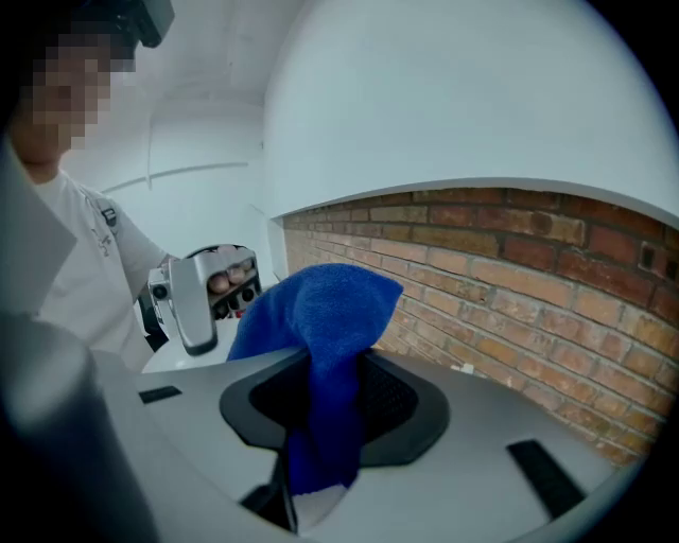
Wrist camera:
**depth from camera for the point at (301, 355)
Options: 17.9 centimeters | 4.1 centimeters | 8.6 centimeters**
8.6 centimeters

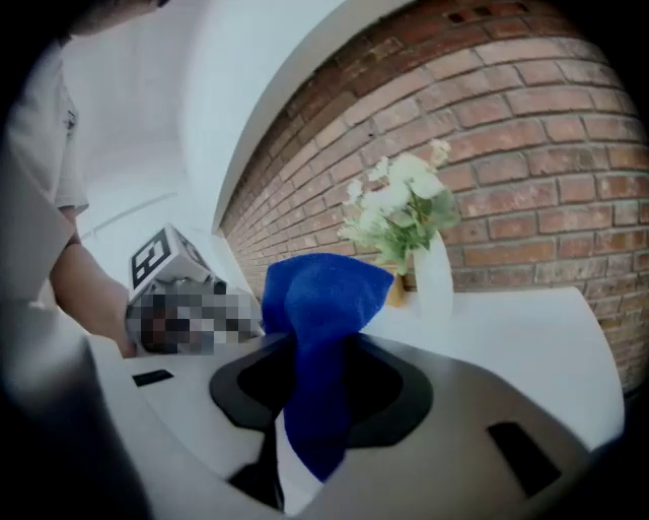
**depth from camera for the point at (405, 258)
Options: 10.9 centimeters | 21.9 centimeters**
21.9 centimeters

